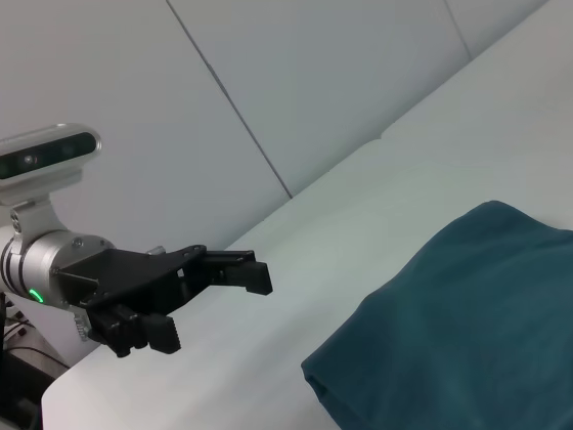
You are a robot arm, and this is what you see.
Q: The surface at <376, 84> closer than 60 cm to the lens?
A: No.
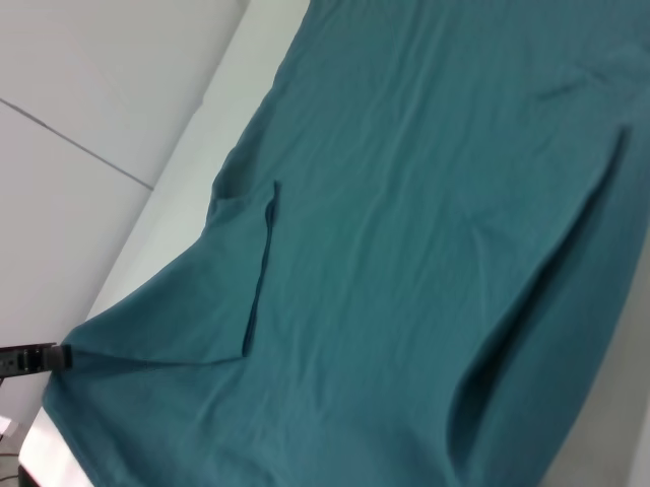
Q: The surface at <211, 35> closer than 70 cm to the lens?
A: No.
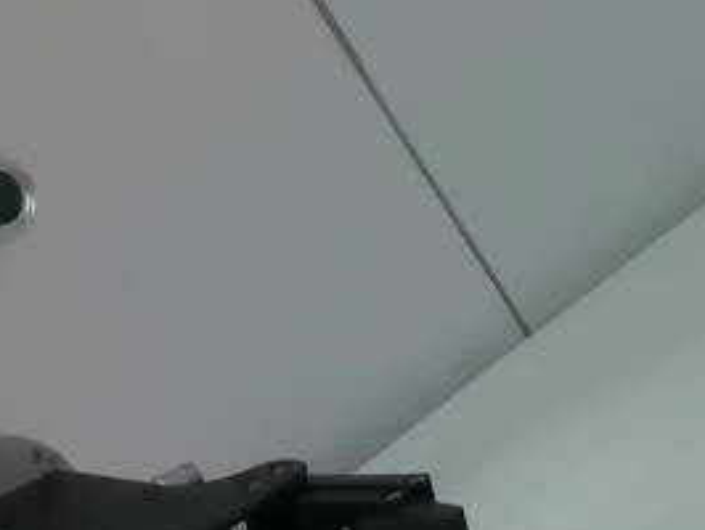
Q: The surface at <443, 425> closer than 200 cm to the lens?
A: Yes.
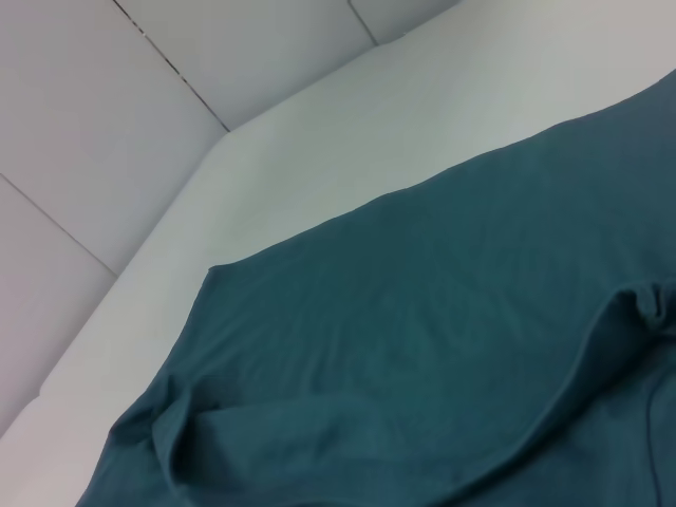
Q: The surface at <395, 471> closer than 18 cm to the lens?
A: No.
